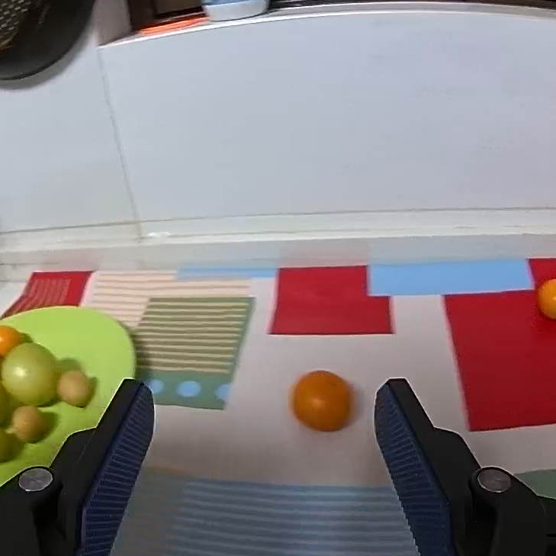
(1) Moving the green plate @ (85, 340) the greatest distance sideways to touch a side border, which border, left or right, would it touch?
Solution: right
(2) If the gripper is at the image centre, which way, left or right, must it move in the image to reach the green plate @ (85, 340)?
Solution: left
